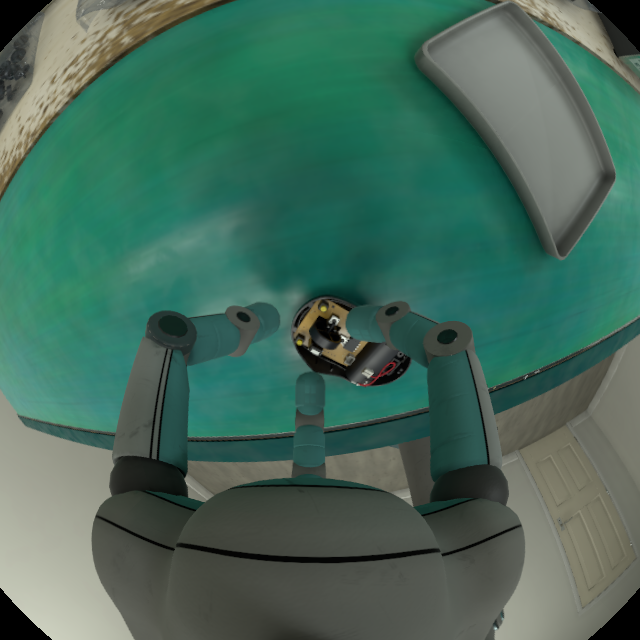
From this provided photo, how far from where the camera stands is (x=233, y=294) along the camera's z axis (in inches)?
7.04

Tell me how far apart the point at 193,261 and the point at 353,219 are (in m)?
0.12

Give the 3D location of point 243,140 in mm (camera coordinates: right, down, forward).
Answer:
(-49, -115, 127)

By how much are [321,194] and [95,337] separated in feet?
0.89

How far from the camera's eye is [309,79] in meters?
0.11

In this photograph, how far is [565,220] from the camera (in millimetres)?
139

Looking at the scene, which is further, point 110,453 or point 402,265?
point 110,453

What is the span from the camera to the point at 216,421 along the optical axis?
251 millimetres

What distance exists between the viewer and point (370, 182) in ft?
0.47

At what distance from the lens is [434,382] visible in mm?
82

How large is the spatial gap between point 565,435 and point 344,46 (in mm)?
3473

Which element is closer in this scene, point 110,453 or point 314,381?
point 314,381

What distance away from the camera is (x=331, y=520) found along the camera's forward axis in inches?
0.87

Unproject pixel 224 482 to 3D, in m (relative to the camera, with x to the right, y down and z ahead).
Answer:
(-0.866, 1.474, 1.837)

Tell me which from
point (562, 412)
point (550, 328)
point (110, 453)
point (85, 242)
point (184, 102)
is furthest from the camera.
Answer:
point (562, 412)

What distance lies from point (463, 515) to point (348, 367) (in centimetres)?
16.8

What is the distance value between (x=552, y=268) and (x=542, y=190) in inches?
3.09

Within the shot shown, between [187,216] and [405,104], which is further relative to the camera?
[187,216]

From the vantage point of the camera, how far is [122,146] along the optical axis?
0.12 metres

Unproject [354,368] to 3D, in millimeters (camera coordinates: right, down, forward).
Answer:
(27, 38, 195)

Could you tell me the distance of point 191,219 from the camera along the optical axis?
151mm

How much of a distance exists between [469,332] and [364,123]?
13.7cm

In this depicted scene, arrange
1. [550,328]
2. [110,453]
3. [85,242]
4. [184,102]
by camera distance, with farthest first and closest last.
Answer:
[110,453] > [550,328] > [85,242] > [184,102]
